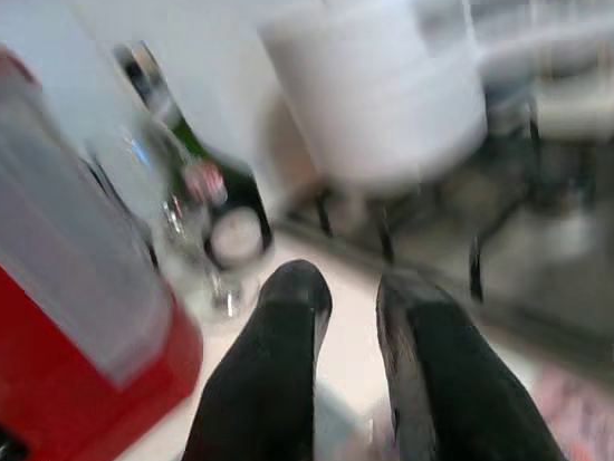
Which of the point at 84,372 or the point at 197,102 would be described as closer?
the point at 84,372

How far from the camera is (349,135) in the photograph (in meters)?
0.38

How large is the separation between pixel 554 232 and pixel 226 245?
282 millimetres

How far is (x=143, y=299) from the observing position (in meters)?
0.35

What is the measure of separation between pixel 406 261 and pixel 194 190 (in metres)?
0.20

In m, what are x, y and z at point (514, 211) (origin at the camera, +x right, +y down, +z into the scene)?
(0.168, -0.016, 0.366)

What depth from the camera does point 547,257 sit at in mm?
321

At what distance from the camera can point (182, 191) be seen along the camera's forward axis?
429 mm

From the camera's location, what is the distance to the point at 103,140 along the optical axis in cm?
44.6

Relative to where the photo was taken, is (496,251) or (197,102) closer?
(496,251)

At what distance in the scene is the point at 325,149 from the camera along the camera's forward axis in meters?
0.41

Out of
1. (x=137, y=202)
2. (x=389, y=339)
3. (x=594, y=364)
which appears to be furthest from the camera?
(x=137, y=202)

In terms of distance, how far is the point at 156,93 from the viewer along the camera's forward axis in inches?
15.74

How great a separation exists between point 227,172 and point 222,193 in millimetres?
27

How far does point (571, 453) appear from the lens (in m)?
0.23

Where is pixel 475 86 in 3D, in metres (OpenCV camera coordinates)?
(0.139, -0.119, 0.374)

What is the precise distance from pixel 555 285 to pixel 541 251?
0.106 feet

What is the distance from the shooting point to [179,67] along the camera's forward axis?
18.64 inches

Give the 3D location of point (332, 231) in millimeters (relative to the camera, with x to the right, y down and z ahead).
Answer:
(26, 1, 468)

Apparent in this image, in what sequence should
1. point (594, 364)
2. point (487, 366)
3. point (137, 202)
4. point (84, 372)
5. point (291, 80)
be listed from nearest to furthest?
point (487, 366)
point (594, 364)
point (84, 372)
point (291, 80)
point (137, 202)

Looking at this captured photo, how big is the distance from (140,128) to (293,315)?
17.17 inches

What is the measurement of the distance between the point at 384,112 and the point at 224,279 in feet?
0.74

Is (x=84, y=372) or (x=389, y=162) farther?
(x=389, y=162)
